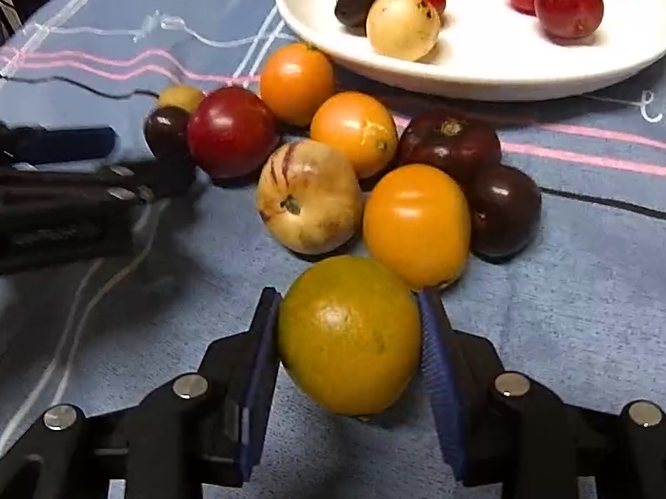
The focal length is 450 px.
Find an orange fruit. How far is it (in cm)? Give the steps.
Position in the image: (417, 212)
Endpoints: (363, 227), (470, 227)
Size in pixels = 470 - 363 = 107 px
Actual size ≈ 3.4 cm
Depth = focal length * actual size / size in pixels = 450 * 3.4 / 107 = 14.3 cm
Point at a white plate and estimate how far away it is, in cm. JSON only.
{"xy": [491, 52], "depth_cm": 22.6}
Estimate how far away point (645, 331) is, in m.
0.123
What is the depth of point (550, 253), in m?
0.150
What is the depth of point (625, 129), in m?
0.176
